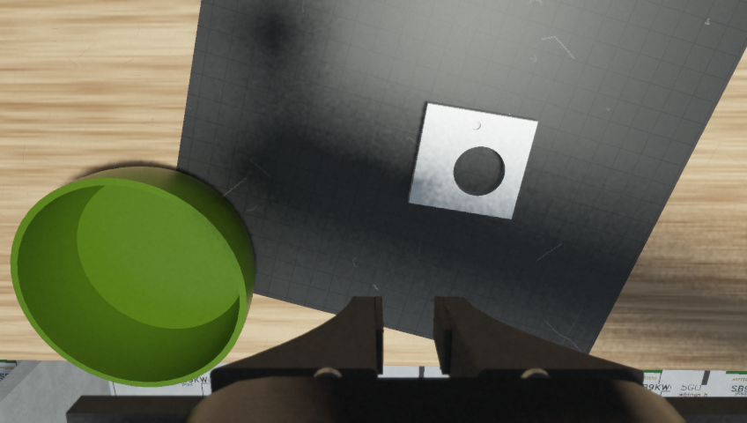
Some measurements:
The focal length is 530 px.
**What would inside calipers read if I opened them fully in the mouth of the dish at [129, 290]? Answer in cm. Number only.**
13.9

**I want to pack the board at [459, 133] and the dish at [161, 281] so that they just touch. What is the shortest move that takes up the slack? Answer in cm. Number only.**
10.9

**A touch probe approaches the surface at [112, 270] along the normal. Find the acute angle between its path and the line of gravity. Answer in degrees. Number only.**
0

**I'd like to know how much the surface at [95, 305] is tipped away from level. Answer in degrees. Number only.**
73

